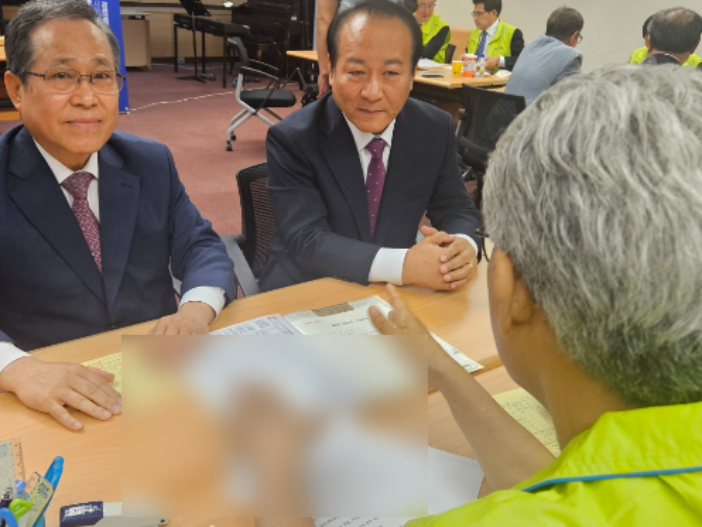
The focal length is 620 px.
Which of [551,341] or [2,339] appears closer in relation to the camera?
[551,341]

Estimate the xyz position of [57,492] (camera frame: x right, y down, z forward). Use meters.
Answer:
(-0.44, 0.35, 0.91)

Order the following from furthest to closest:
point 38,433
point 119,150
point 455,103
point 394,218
1. point 455,103
2. point 394,218
3. point 119,150
4. point 38,433

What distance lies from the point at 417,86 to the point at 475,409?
529cm

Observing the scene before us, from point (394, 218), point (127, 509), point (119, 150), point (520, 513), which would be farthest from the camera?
point (394, 218)

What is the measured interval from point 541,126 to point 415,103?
1454 mm

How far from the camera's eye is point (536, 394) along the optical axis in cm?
74

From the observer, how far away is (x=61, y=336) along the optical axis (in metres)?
1.47

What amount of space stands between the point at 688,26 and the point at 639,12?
2.95 metres

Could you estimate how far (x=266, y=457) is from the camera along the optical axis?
0.78 metres

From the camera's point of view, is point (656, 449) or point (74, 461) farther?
point (74, 461)

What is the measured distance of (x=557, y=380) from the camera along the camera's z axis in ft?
2.19

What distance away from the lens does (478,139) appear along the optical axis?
4606 millimetres

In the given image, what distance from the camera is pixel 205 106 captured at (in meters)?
7.75

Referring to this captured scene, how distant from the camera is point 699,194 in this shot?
1.71 feet

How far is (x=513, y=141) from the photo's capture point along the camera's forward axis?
24.8 inches

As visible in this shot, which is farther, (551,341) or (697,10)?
(697,10)

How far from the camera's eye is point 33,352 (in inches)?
47.4

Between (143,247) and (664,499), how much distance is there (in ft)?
4.38

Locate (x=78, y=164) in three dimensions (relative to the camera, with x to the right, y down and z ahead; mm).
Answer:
(-669, -243, 1470)

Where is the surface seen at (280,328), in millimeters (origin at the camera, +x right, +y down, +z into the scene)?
(-159, 145, 1371)

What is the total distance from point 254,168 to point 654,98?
162 centimetres

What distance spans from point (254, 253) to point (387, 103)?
2.30 feet
